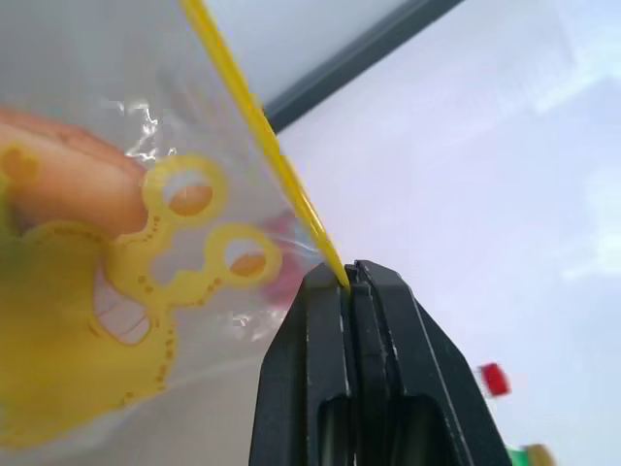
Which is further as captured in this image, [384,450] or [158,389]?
[158,389]

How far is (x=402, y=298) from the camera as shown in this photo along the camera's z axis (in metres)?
0.074

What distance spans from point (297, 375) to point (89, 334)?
10.2 cm

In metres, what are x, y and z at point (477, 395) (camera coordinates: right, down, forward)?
(0.027, 0.026, 0.061)

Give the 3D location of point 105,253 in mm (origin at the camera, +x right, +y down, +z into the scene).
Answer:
(-69, 7, 131)

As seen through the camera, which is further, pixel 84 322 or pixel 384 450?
pixel 84 322

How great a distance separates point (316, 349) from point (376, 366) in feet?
0.034

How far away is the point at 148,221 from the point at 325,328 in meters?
0.087

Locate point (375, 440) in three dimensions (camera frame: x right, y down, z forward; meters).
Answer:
(0.011, 0.034, 0.063)

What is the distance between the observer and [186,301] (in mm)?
132

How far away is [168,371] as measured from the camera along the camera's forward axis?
135 mm

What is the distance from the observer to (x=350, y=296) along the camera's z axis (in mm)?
78

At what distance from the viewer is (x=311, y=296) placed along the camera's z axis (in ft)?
0.246

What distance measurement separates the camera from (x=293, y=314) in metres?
0.075

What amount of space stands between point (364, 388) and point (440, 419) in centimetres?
1.2

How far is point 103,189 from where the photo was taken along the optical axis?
0.418 feet

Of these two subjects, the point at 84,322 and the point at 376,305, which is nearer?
the point at 376,305

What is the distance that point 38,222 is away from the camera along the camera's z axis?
125 mm

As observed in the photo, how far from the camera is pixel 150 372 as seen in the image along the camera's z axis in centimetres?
13.5
